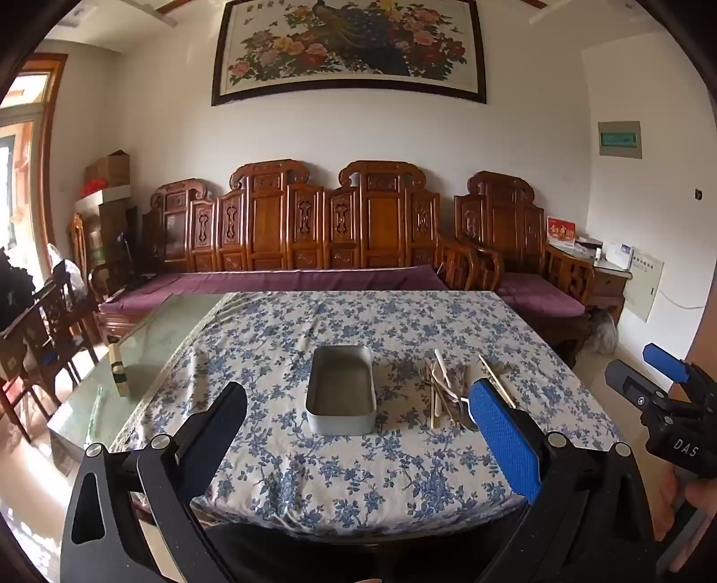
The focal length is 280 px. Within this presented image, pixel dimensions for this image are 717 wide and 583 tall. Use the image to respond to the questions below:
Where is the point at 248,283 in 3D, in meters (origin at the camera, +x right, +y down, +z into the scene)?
(-0.597, -0.122, 1.423)

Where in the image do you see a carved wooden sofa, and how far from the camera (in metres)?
[314, 229], 1.591 metres

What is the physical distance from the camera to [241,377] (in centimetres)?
57.5

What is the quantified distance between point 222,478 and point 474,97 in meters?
2.12

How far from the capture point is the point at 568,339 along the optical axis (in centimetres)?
117.6

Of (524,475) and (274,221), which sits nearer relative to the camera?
(524,475)

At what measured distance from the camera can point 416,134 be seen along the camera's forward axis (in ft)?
4.73

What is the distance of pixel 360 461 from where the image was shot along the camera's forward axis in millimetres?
398

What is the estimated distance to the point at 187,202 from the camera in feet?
5.01

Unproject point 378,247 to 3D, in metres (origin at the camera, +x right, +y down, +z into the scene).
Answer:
(0.120, -0.345, 1.615)

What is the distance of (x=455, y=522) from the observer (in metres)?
0.33

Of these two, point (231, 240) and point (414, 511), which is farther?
point (231, 240)

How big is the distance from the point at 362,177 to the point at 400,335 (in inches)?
44.96

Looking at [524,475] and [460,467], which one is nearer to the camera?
[524,475]

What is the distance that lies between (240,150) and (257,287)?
3.109 feet

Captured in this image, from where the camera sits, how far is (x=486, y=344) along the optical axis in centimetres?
70.1

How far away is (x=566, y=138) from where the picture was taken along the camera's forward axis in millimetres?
1345

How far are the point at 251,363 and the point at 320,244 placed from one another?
43.56 inches
